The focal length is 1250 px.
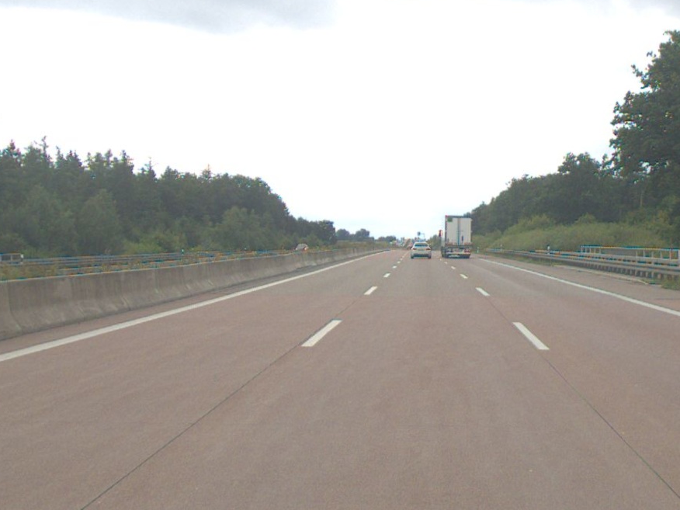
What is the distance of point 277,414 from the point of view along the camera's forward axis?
1117 centimetres

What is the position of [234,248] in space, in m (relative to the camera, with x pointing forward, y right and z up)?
(47.71, -3.94, 0.23)

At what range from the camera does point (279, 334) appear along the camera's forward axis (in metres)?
20.7

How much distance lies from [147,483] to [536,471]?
255 centimetres

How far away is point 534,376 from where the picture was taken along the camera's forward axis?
1444cm

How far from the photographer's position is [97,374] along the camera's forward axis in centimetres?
1460

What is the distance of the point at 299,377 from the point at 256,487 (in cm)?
632

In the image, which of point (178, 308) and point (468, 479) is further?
point (178, 308)

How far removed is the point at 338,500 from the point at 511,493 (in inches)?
41.7

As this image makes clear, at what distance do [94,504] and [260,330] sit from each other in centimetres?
1410

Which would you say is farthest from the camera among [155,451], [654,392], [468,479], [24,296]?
[24,296]

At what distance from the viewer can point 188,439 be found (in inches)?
385

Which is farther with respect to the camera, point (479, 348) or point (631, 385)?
point (479, 348)

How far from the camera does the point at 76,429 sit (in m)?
10.4

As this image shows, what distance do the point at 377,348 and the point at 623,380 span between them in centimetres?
491

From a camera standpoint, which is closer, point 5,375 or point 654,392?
point 654,392

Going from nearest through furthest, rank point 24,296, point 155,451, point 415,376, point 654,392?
point 155,451 → point 654,392 → point 415,376 → point 24,296

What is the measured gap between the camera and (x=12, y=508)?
24.4 ft

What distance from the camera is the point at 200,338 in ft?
64.8

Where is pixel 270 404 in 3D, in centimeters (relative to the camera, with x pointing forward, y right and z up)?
(1198, -65, -134)

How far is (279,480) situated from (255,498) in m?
0.55

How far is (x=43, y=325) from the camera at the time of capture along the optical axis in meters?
21.2

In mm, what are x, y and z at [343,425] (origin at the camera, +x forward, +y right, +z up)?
(10612, 36, -1367)
